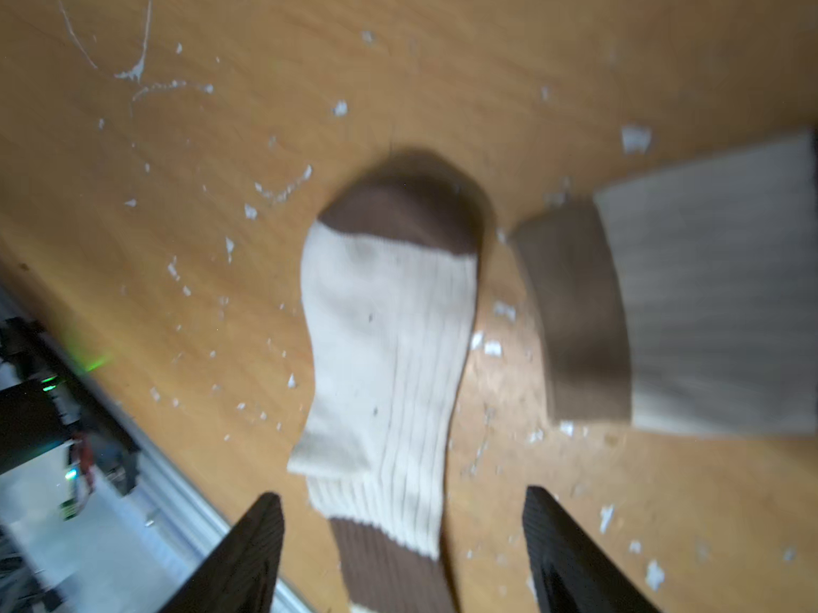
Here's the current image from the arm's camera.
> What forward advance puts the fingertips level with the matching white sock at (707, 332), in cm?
roughly 3.0 centimetres
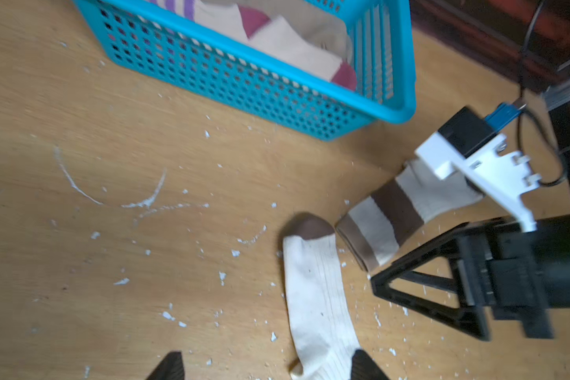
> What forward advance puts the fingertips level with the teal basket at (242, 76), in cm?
roughly 22.0 centimetres
